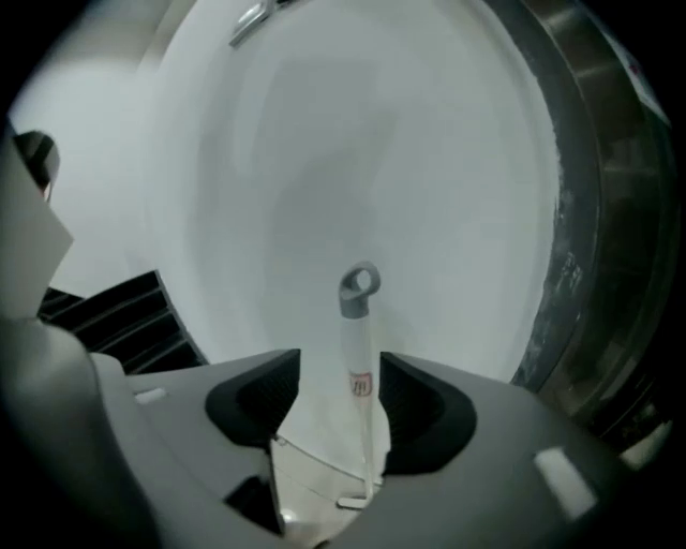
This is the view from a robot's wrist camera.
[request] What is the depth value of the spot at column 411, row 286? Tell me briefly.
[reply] Relative to the camera, the spot at column 411, row 286 sits at a depth of 126mm.
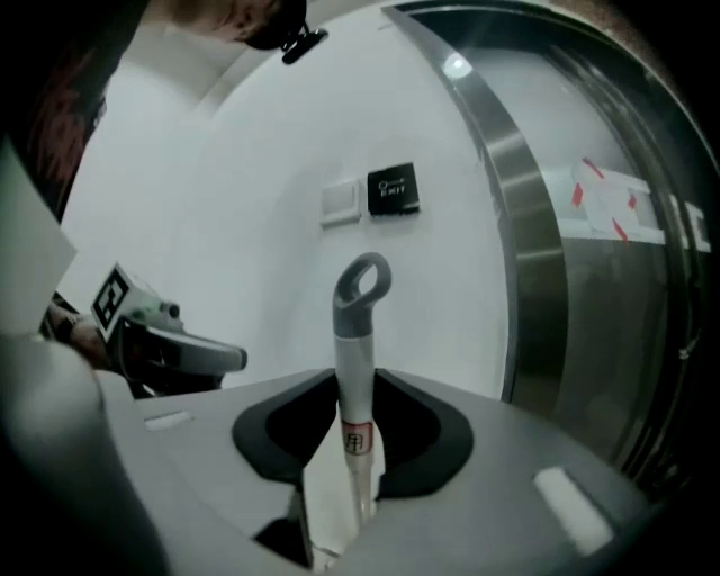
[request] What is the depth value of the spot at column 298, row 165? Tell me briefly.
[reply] Relative to the camera, the spot at column 298, row 165 sits at a depth of 368mm.
